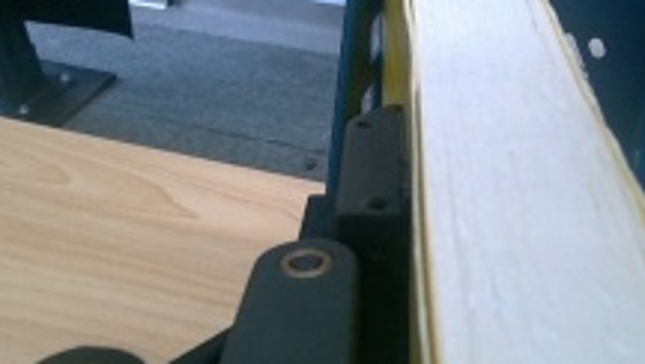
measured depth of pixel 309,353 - 66 millimeters
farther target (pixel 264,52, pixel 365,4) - pixel 264,52
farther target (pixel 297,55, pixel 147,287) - pixel 297,55
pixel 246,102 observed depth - 1572 millimeters
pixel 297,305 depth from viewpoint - 73 millimeters
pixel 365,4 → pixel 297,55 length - 1614 millimeters
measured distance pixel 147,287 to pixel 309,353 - 285 millimeters
